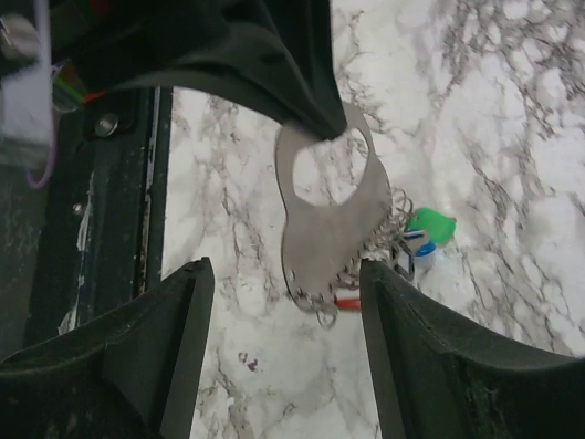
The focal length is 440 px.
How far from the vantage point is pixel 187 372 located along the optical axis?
4.71 inches

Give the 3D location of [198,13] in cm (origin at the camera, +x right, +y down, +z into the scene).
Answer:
(-2.2, -4.9, 10.2)

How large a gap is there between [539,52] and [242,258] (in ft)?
1.044

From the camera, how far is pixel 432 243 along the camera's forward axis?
1.124 ft

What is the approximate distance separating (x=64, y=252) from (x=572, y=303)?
0.468 m

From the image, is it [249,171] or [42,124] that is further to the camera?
[249,171]

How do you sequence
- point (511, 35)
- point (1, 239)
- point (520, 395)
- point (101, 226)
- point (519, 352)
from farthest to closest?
point (1, 239) → point (101, 226) → point (511, 35) → point (519, 352) → point (520, 395)

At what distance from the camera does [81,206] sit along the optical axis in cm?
47.4

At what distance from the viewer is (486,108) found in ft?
1.206

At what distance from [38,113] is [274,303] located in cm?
31.2

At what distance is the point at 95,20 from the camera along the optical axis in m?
0.111

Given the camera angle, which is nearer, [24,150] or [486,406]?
[486,406]

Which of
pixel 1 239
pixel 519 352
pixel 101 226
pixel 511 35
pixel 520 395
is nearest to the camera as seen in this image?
pixel 520 395

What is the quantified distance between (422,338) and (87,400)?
58 millimetres

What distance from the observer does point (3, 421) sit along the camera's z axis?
0.052m

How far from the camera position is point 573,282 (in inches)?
12.00

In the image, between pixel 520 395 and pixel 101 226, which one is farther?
pixel 101 226

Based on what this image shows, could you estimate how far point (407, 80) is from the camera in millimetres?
401

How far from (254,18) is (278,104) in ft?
0.181

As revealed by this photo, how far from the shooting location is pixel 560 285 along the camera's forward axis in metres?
0.307

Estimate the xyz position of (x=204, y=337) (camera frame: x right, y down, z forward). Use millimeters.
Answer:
(-28, 37, 138)

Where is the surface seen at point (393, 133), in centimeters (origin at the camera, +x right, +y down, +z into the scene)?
(9.1, -7.8, 38.8)
